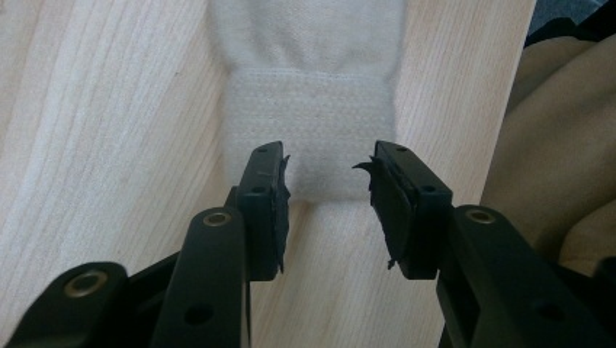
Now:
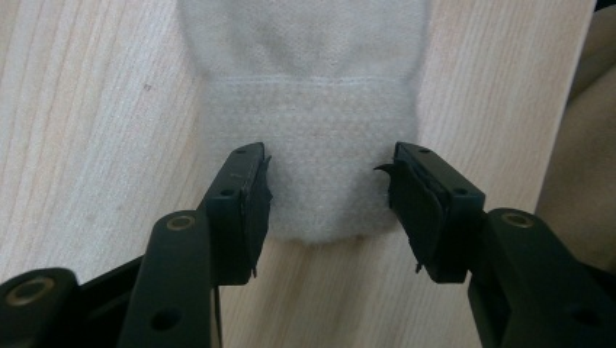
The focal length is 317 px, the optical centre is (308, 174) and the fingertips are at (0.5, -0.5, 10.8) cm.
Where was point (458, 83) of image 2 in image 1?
[425, 87]
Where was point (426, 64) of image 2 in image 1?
[401, 71]
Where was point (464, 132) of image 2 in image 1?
[429, 125]
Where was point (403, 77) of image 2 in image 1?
[384, 77]
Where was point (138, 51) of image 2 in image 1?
[172, 45]
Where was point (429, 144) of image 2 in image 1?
[403, 133]
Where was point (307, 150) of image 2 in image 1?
[311, 127]
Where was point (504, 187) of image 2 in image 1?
[460, 171]
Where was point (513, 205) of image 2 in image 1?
[467, 184]
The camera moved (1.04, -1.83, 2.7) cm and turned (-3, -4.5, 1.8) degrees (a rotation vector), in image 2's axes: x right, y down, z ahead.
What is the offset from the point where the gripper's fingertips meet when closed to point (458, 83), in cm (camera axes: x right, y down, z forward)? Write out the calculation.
Match in image 1: (425, 87)
Lens distortion: small
Without the rotation = (425, 87) rotated by (3, 4.5, -1.8) degrees = (453, 61)
Parallax in y = 61 - 83 = -22 px
Pixels from centre = 61 - 174 = -113 px
Depth = (focal length * move down - pixels from centre * move ahead) / parallax = (317 * (-1.83) - (-113) * 2.7) / (-22) = (-580.11 - (-305.1)) / (-22) = -275.01 / (-22) = 12.5 cm
Right of the camera = (x - centre x) * depth / focal length = (458 - 308) * 12.5 / 317 = 5.9 cm
Down from the camera = (y - centre y) * depth / focal length = (83 - 174) * 12.5 / 317 = -3.6 cm
Offset = (right, down, depth) - fingertips = (5.9, -3.6, 12.5) - (0.5, -0.5, 10.8) = (5.4, -3.1, 1.7) cm
Would closing now pinch that exact spot? no
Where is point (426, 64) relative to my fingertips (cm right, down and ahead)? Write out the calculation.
Match in image 1: (401, 71)
Lens distortion: small
Without the rotation = (401, 71) rotated by (3, 4.5, -1.8) degrees = (427, 46)
Parallax in y = 46 - 64 = -18 px
Pixels from centre = 46 - 174 = -128 px
Depth = (focal length * move down - pixels from centre * move ahead) / parallax = (317 * (-1.83) - (-128) * 2.7) / (-18) = (-580.11 - (-345.6)) / (-18) = -234.51 / (-18) = 13.0 cm
Right of the camera = (x - centre x) * depth / focal length = (426 - 308) * 13.0 / 317 = 4.8 cm
Down from the camera = (y - centre y) * depth / focal length = (64 - 174) * 13.0 / 317 = -4.5 cm
Offset = (right, down, depth) - fingertips = (4.8, -4.5, 13.0) - (0.5, -0.5, 10.8) = (4.3, -4.0, 2.2) cm
Would closing now pinch that exact spot? no
